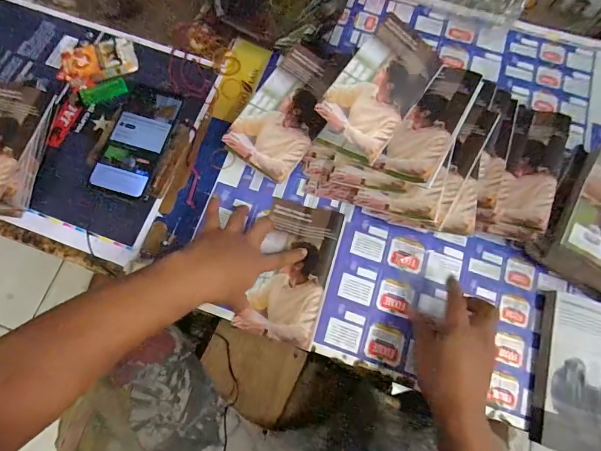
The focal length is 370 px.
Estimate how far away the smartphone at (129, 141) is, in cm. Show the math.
Edge pixels: (161, 91), (112, 192)
True span across the line of sight ≈ 14.4 cm
Span in pixels = √((161 − 112)² + (192 − 91)²) = 112 px
Distance from the camera = focal length × true span / span in pixels = 370 × 14.4 / 112 = 47.6 cm
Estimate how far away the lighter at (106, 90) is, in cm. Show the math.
Edge pixels: (81, 100), (126, 83)
True span across the line of sight ≈ 7.0 cm
Span in pixels = √((126 − 81)² + (100 − 83)²) = 48 px
Distance from the camera = focal length × true span / span in pixels = 370 × 7.0 / 48 = 54.0 cm
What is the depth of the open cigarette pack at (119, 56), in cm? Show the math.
Edge pixels: (99, 61), (136, 53)
True span across the line of sight ≈ 5.7 cm
Span in pixels = √((136 − 99)² + (61 − 53)²) = 38 px
Distance from the camera = focal length × true span / span in pixels = 370 × 5.7 / 38 = 55.5 cm
